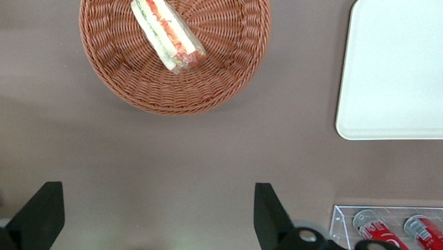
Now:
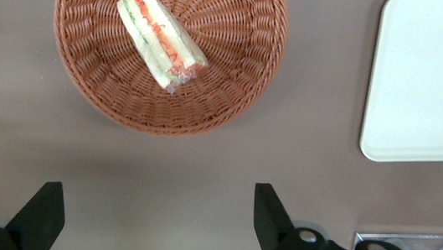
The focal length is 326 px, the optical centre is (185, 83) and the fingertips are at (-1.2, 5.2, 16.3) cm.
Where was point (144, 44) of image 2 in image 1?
[154, 36]
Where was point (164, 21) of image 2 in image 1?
[170, 17]
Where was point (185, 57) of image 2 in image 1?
[188, 45]
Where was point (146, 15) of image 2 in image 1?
[156, 12]
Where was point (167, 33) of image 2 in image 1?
[172, 27]
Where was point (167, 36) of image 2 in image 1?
[173, 29]
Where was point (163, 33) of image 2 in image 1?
[170, 26]
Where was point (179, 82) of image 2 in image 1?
[182, 66]
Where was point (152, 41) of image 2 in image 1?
[161, 33]
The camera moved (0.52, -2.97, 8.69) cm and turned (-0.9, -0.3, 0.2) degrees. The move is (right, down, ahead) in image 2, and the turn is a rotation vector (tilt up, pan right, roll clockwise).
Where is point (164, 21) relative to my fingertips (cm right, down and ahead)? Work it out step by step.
Same point in image 1: (170, 17)
Lens distortion: small
With the camera's turn undone = (170, 17) rotated by (0.9, 0.3, -0.2) degrees = (171, 12)
Disparity in y = 12 - 21 = -9 px, too small to triangulate
Estimated depth ~ 37.2 cm
Right of the camera = (x - centre x) * depth / focal length = (164 - 185) * 37.2 / 326 = -2.4 cm
Down from the camera = (y - centre y) * depth / focal length = (21 - 83) * 37.2 / 326 = -7.1 cm
From the fingertips = (right, down, depth) - fingertips = (-2.4, -7.1, 37.2) - (-1.2, 5.2, 16.3) = (-1.2, -12.3, 20.9) cm
Would closing now pinch that exact spot? no
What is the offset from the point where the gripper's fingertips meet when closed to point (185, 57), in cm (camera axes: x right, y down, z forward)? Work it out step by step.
Same point in image 1: (188, 45)
Lens distortion: small
With the camera's turn undone = (188, 45) rotated by (0.9, 0.3, -0.2) degrees = (190, 40)
Disparity in y = 40 - 57 = -17 px
Pixels from centre = 40 - 83 = -43 px
Depth = (focal length * move down - pixels from centre * move ahead) / disparity = (326 * (-2.97) - (-43) * 8.69) / (-17) = (-968.22 - (-373.67)) / (-17) = -594.55 / (-17) = 35.0 cm
Right of the camera = (x - centre x) * depth / focal length = (185 - 185) * 35.0 / 326 = 0.0 cm
Down from the camera = (y - centre y) * depth / focal length = (57 - 83) * 35.0 / 326 = -2.8 cm
From the fingertips = (right, down, depth) - fingertips = (0.0, -2.8, 35.0) - (-1.2, 5.2, 16.3) = (1.2, -8.0, 18.7) cm
Would closing now pinch that exact spot? no
